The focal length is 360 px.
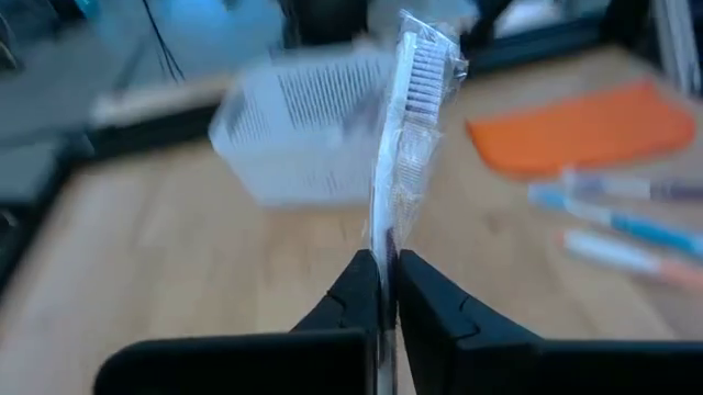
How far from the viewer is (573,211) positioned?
300 mm

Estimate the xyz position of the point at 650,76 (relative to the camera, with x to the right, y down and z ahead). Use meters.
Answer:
(0.337, -0.142, 0.400)

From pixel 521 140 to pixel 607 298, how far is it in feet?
0.561

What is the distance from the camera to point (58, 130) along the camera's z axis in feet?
7.470

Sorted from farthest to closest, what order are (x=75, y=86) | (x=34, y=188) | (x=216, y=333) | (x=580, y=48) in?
1. (x=75, y=86)
2. (x=580, y=48)
3. (x=34, y=188)
4. (x=216, y=333)

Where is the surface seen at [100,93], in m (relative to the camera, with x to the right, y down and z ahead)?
(-1.826, -0.773, 2.531)

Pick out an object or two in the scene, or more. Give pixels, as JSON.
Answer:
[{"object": "clear-wrapped toothbrush", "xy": [408, 121]}]

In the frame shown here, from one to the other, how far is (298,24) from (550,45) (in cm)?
31.6

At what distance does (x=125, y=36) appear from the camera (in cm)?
320.3

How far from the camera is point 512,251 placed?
285 mm

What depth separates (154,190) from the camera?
1.333 ft

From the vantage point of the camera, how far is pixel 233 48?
2672mm

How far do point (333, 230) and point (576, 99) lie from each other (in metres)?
0.304

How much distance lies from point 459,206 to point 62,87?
135.85 inches

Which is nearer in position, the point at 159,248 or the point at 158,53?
the point at 159,248

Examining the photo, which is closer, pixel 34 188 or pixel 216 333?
pixel 216 333

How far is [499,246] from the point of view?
290 millimetres

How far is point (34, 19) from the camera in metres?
3.394
